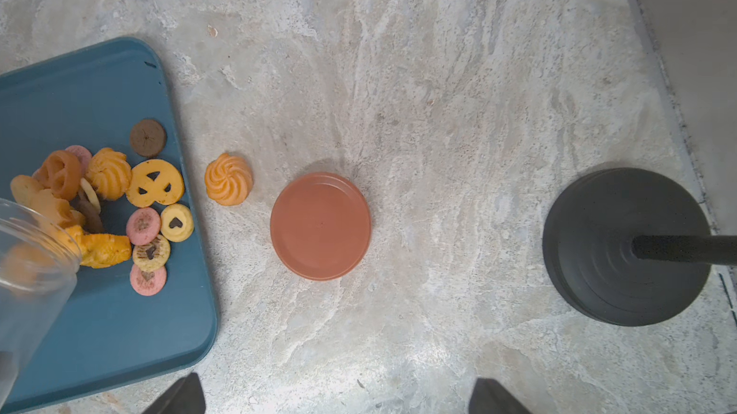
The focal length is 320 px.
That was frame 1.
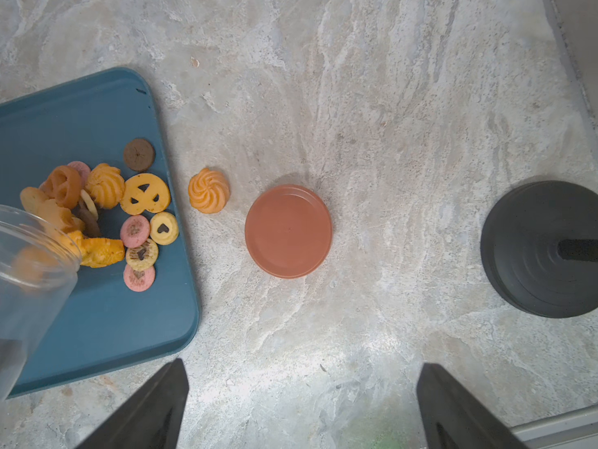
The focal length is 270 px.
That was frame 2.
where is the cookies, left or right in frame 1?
Left.
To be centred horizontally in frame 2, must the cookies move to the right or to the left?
Right.
